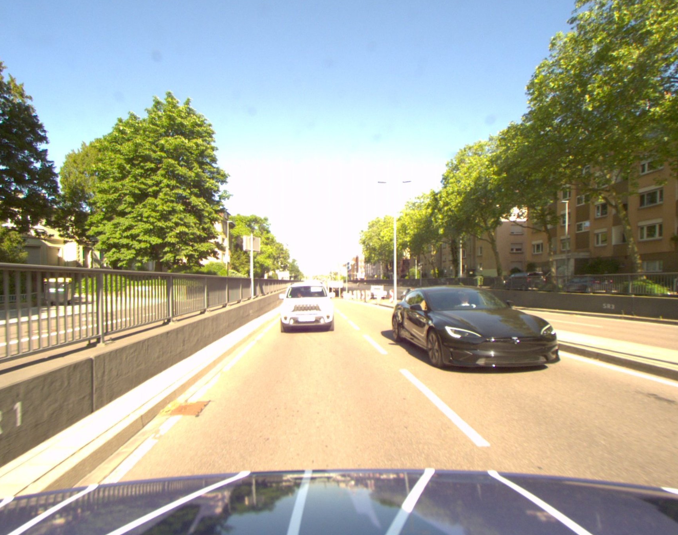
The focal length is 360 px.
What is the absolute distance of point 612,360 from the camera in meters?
6.82

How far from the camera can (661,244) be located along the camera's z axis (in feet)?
101

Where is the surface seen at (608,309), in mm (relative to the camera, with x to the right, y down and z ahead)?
(12795, 2091, 18358)

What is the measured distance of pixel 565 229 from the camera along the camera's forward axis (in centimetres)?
4197

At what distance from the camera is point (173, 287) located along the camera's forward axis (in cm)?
704

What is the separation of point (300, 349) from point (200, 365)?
3.07 meters

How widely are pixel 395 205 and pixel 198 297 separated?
18978 millimetres

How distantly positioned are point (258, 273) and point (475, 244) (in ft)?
144

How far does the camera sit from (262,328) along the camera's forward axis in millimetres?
13653

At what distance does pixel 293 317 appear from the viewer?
11.2 meters

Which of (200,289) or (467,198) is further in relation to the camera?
(467,198)

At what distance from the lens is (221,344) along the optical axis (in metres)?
9.22

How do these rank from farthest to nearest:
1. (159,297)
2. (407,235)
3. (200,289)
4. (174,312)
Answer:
(407,235) → (200,289) → (174,312) → (159,297)

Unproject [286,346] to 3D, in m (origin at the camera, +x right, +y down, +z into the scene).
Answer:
(-1.50, 2.22, 9.77)

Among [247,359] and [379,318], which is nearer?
[247,359]

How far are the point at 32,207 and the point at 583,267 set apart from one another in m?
47.1

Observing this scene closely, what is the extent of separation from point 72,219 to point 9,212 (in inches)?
420

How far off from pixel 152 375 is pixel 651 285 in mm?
31225

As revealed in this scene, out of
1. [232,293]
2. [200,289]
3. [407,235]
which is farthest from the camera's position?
[407,235]

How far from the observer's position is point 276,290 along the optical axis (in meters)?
28.1

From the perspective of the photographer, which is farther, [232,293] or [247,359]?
[232,293]

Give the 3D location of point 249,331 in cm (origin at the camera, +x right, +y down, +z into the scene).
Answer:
(-311, 220, 1190)

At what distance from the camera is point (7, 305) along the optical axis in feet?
10.1
